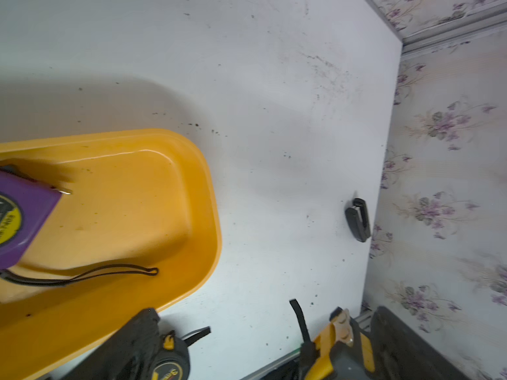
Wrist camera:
* **the purple rounded tape measure at (x=4, y=205) offset from the fingertips along pointing direction:** 0.08 m
* **end effector lateral offset to the purple rounded tape measure at (x=4, y=205):** 0.20 m left
